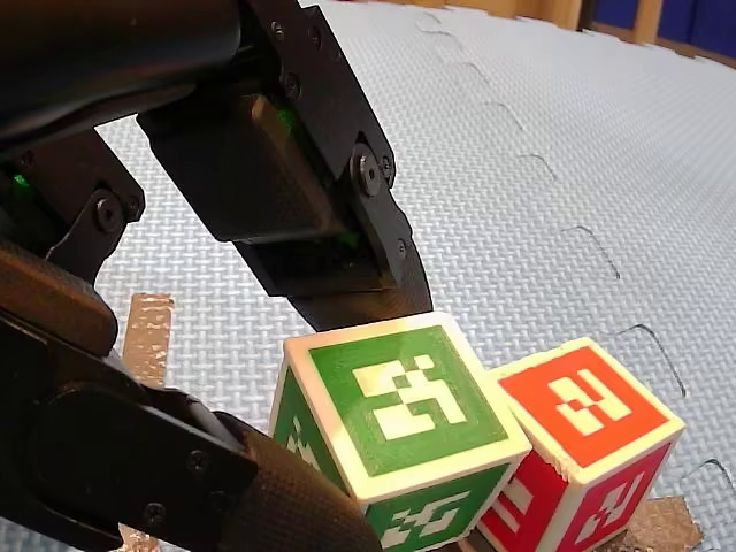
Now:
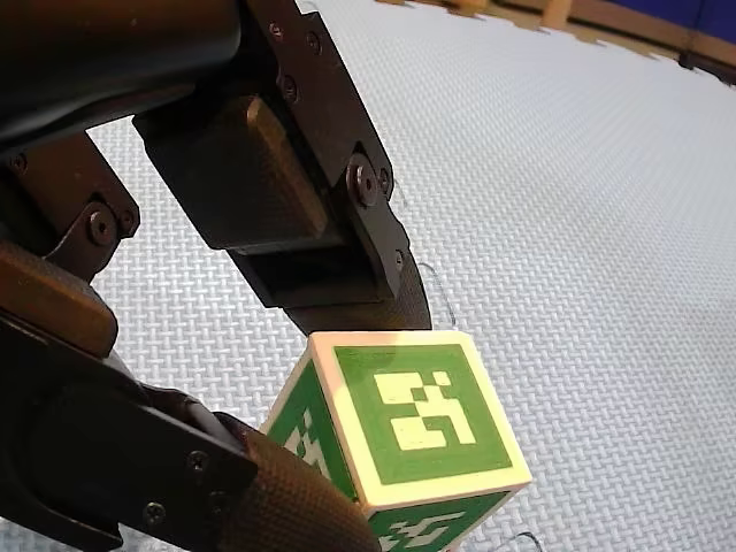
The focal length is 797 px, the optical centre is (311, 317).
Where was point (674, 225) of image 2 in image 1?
out of view
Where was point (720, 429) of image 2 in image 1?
out of view
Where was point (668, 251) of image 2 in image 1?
out of view
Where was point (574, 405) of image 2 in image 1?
[725, 343]
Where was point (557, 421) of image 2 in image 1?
[713, 356]
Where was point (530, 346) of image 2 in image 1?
[679, 293]
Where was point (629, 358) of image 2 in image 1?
out of view
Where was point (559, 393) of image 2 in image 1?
[711, 333]
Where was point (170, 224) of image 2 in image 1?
hidden
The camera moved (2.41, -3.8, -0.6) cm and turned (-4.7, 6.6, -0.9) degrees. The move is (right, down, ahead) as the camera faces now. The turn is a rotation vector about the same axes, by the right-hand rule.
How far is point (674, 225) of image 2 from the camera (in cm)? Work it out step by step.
Same point in image 1: out of view, so can't triangulate
Depth by eye ≈ 35.5 cm
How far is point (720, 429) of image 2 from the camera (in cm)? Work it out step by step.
Same point in image 1: out of view, so can't triangulate
Depth by eye ≈ 25.4 cm
